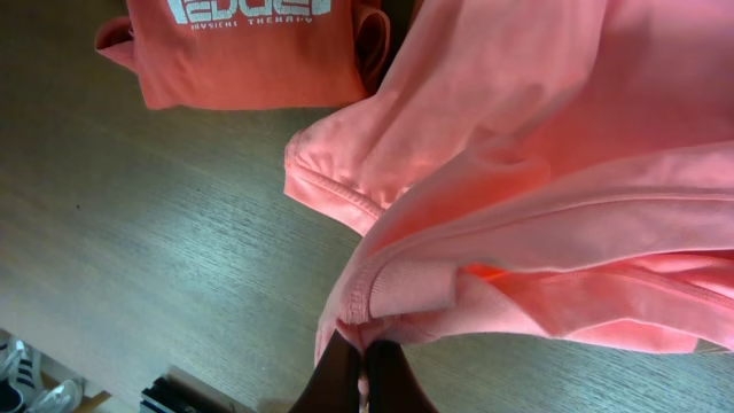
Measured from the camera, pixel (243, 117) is 26 centimetres away.
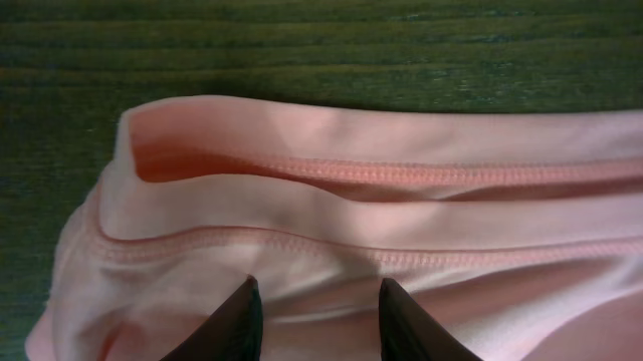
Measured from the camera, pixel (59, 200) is 9 centimetres away.
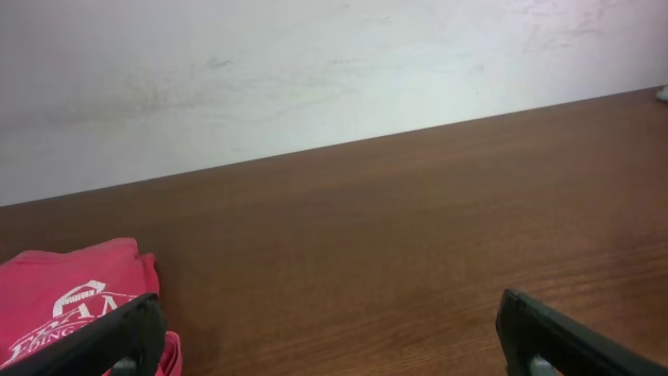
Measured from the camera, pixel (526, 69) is 64 centimetres away.
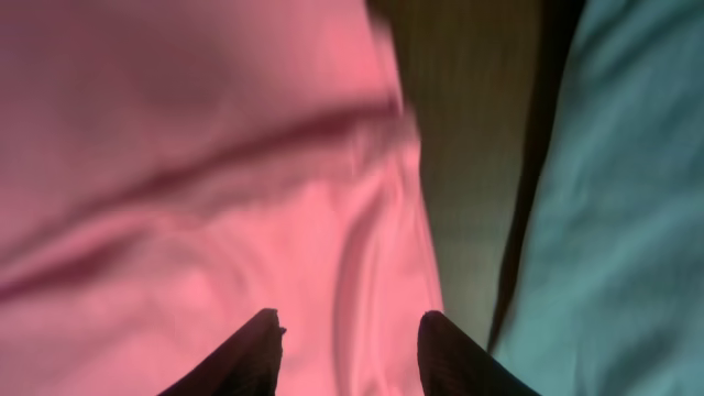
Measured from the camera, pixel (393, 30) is 15 centimetres away.
